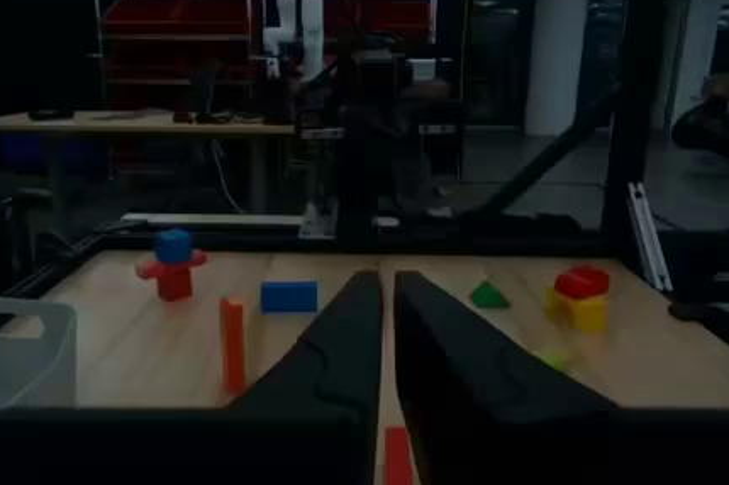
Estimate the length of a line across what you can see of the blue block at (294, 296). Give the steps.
True span ≈ 6.1 cm
Edges: (261, 296), (317, 296)
Apparent span = 317 - 261 = 56 px
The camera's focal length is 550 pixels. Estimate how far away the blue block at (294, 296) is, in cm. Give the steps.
Depth = focal length * true span / apparent span = 550 * 6.1 / 56 = 59.9 cm
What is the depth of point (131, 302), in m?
0.616
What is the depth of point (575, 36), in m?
4.659
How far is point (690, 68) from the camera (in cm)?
440.4
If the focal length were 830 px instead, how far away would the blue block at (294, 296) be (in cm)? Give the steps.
Depth = focal length * true span / apparent span = 830 * 6.1 / 56 = 90.4 cm
